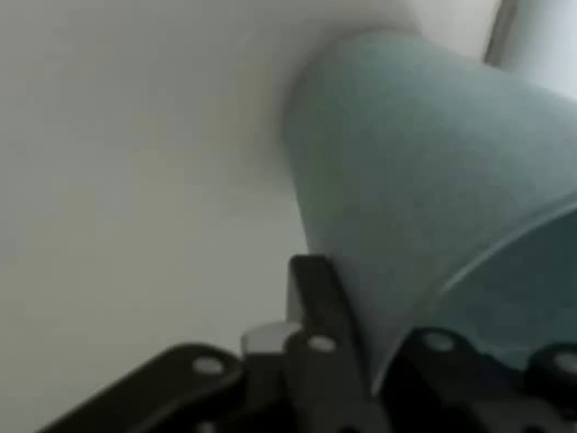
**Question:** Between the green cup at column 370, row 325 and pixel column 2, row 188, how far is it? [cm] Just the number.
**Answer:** 15

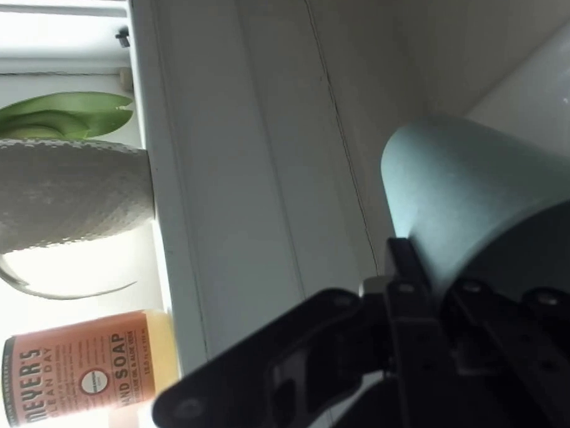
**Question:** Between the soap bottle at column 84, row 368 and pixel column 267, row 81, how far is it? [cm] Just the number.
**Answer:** 28

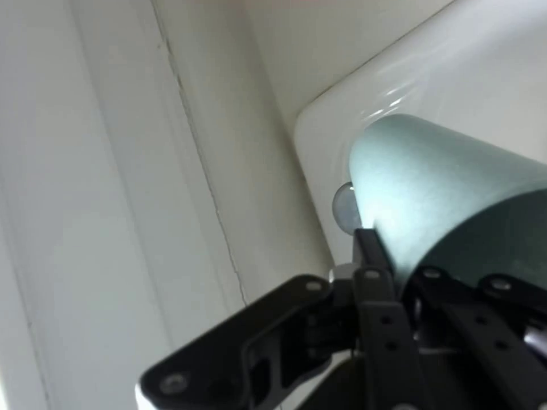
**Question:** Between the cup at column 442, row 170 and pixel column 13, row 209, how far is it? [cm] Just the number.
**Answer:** 26

